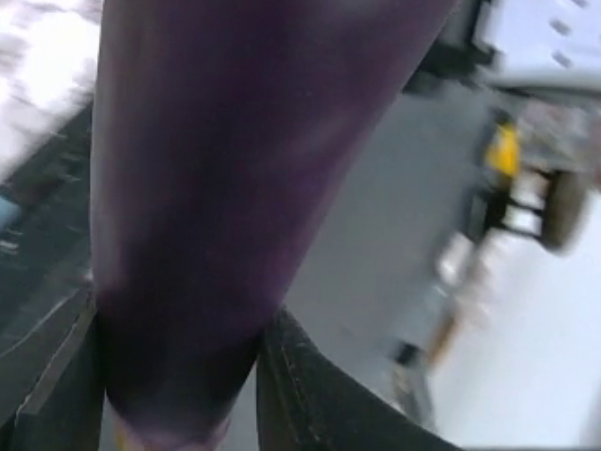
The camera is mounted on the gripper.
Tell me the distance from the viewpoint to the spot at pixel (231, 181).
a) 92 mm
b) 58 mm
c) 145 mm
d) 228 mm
a) 92 mm
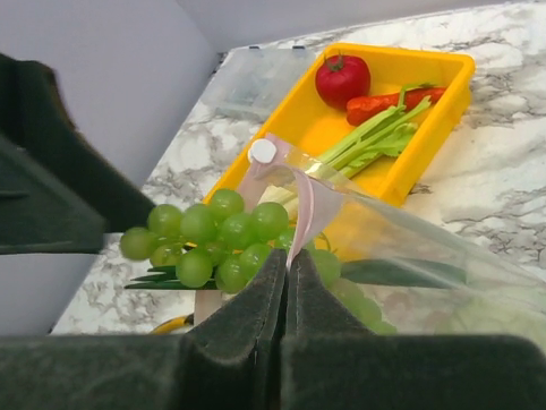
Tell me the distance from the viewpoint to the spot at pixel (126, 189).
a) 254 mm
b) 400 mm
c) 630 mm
a) 254 mm
